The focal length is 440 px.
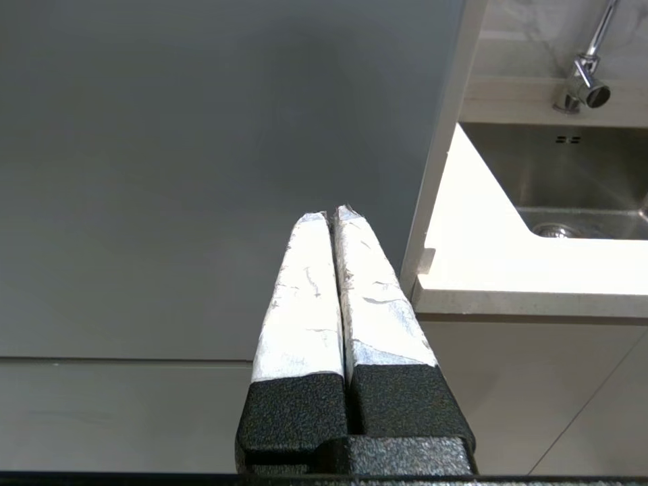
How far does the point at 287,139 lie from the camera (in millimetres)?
275

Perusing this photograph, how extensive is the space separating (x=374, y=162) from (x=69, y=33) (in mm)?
191

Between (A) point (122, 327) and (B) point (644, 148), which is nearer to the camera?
(A) point (122, 327)

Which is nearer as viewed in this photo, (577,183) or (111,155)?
(111,155)

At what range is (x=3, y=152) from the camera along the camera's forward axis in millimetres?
258

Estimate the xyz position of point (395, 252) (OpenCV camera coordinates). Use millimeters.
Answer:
(56, 8, 356)

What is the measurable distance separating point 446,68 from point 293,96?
0.090 m

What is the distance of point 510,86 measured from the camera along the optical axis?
2.989 feet

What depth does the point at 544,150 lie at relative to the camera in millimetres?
909

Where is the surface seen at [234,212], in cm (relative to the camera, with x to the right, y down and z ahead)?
(-6.3, -2.1, 30.5)

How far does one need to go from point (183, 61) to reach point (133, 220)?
0.390ft

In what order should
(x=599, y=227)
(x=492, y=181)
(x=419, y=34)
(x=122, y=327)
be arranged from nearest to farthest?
(x=419, y=34)
(x=122, y=327)
(x=492, y=181)
(x=599, y=227)

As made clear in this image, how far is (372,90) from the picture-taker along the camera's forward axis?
10.33 inches

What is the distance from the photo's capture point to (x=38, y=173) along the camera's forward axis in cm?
26.8

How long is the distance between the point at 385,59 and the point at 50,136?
205 mm

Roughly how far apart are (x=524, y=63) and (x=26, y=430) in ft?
3.327

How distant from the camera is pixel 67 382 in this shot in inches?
16.21

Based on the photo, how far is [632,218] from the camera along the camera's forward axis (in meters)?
0.994

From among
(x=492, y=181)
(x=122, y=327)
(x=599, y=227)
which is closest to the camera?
(x=122, y=327)

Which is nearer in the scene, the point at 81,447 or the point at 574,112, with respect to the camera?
the point at 81,447

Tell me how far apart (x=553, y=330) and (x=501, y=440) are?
28.4 cm

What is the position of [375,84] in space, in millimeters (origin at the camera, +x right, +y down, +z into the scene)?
(30, -93, 260)

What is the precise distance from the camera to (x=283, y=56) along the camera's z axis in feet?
0.796
